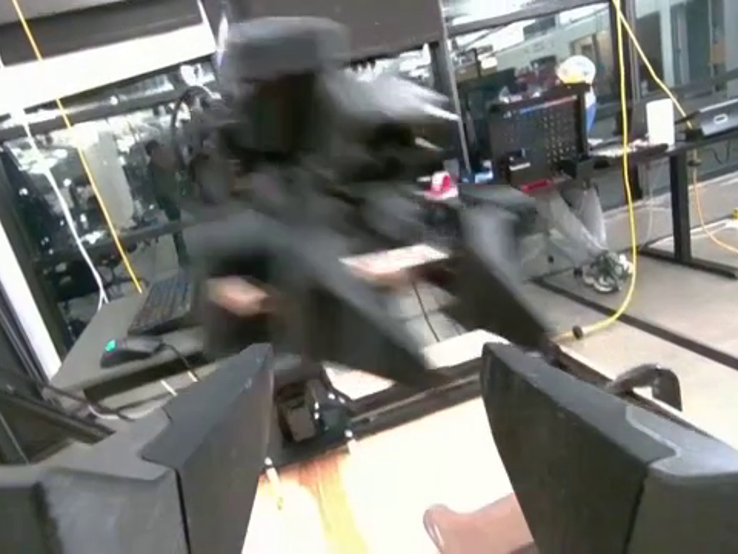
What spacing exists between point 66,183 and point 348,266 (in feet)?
11.554

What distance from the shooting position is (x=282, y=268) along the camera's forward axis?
0.217 m

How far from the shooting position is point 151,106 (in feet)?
10.215

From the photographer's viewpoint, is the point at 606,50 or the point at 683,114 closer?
the point at 683,114

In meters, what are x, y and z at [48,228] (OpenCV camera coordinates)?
(-2.107, -0.319, 3.126)

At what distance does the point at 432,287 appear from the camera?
0.221m

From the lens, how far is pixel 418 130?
0.251 meters

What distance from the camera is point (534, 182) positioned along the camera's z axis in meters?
2.298

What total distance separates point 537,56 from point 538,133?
1661mm

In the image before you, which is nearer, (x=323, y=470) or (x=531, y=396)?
(x=531, y=396)

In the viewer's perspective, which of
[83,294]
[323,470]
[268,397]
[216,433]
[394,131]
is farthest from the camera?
[83,294]

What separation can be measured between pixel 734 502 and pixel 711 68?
4.949 meters

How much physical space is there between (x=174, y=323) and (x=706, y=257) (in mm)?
2975

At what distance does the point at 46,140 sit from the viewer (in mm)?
2992

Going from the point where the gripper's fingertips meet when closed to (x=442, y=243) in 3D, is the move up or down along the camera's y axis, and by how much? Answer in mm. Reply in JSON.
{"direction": "up", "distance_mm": 32}

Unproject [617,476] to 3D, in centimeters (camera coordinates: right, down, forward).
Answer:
(3.1, 2.5, 6.5)

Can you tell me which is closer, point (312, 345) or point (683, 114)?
point (312, 345)

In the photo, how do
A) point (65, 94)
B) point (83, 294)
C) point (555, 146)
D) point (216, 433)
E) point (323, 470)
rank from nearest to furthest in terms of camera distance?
point (216, 433) → point (323, 470) → point (555, 146) → point (65, 94) → point (83, 294)

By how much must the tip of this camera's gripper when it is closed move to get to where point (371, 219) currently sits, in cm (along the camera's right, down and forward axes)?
(-0.3, -4.4, 11.9)

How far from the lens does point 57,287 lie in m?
3.223

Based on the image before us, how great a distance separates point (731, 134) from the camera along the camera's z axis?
2.554m

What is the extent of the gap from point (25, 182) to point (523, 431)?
3.735 meters

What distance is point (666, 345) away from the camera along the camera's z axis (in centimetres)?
217.6

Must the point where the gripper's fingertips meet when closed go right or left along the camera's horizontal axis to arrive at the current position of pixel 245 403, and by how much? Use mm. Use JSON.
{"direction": "left", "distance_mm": 24}

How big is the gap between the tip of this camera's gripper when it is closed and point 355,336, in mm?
100

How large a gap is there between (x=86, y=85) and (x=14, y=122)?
50.1cm

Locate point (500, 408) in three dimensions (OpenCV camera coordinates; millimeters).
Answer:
(25, 25, 96)
